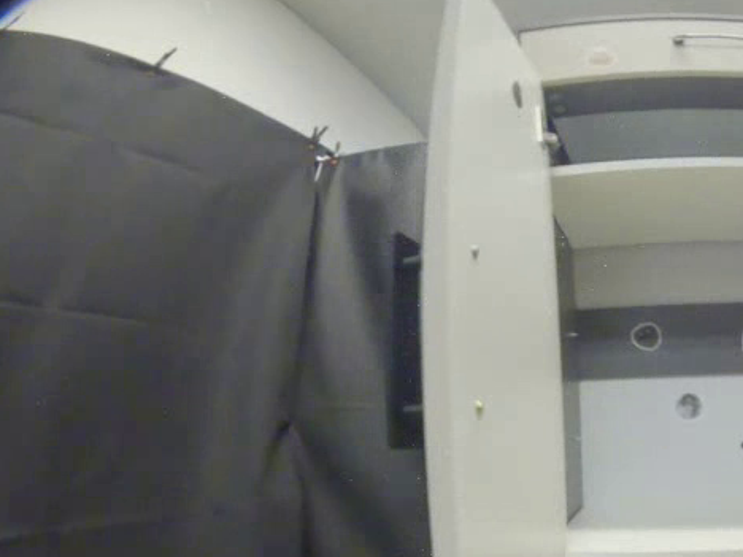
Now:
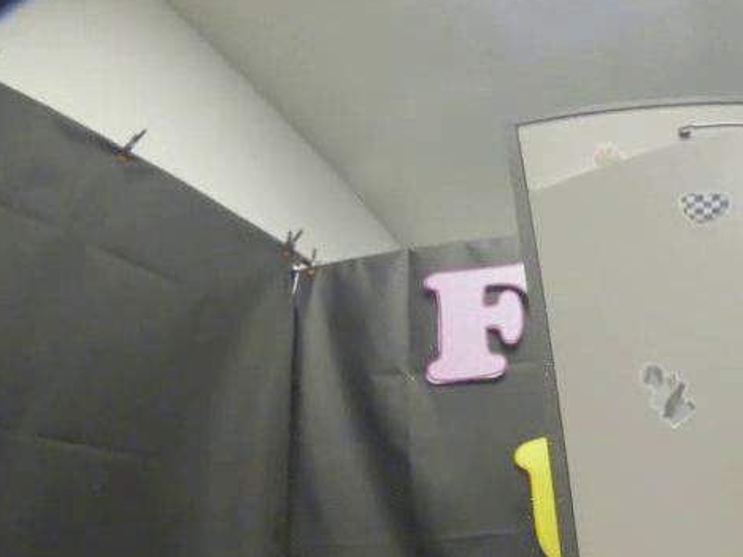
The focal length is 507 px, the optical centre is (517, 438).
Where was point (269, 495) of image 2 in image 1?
[279, 362]
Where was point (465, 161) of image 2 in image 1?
hidden
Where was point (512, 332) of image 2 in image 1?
hidden
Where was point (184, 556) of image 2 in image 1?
[195, 412]
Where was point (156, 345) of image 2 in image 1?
[182, 230]
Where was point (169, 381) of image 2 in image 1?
[192, 261]
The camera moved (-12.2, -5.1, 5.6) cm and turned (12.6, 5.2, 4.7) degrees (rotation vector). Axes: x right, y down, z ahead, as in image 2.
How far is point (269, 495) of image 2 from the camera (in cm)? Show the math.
In image 1: (279, 362)
Lens distortion: too large to triangulate
Depth by eye ≈ 91.8 cm
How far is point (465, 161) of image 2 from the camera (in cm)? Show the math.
In image 1: hidden, so can't triangulate
Depth by eye ≈ 260.5 cm
